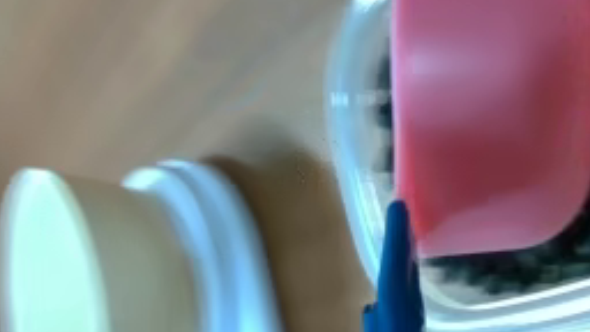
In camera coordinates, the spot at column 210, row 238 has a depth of 17 in.
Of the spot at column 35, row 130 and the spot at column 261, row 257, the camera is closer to the spot at column 261, row 257.
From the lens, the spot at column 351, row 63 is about 10 in away.
